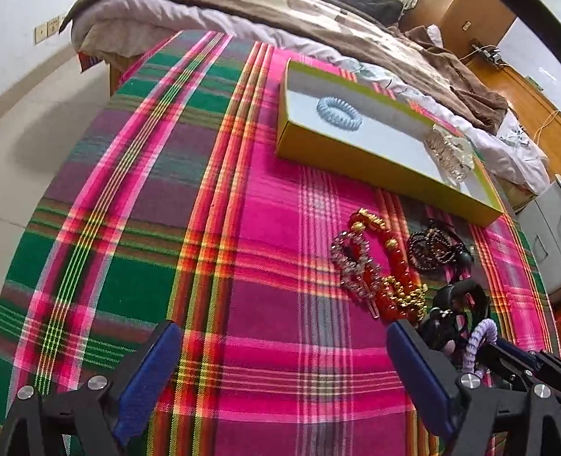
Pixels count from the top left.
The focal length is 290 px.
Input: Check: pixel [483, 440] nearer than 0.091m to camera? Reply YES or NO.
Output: YES
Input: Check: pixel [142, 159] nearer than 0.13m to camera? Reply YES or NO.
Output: NO
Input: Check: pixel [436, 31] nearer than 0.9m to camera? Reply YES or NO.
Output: NO
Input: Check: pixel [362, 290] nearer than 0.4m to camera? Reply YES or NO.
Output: YES
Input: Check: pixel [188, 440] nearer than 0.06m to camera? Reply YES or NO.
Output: NO
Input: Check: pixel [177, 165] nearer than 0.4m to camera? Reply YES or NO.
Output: YES
